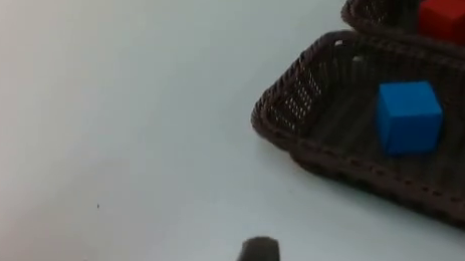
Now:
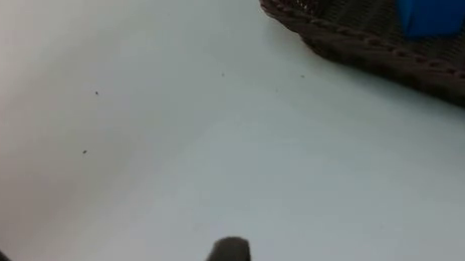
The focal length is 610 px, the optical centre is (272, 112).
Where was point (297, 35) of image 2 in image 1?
[286, 152]
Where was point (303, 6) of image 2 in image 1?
[291, 126]
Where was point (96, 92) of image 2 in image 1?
[98, 206]
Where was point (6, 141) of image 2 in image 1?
[11, 253]
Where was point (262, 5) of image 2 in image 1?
[254, 126]
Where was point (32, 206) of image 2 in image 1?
out of view
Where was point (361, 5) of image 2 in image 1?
[344, 125]
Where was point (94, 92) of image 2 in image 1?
[96, 206]
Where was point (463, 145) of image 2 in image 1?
[440, 257]
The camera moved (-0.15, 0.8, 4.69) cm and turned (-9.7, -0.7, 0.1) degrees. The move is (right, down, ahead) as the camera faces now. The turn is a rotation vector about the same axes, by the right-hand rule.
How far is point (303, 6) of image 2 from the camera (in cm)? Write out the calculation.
In image 1: (291, 126)
Lens distortion: small
With the camera's turn undone = (291, 126) rotated by (9.7, 0.7, -0.1) degrees = (299, 22)
Disparity in y = 22 − 6 = 16 px
Pixels from centre = 22 − 112 = -90 px
Depth = (focal length × move down − pixels from centre × move ahead) / disparity = (610 × 0.8 − (-90) × 4.69) / 16 = (488 − (-422.1)) / 16 = 910.1 / 16 = 56.9 cm
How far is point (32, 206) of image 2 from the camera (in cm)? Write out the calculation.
In image 1: out of view, so can't triangulate
Estimated depth ≈ 47.3 cm
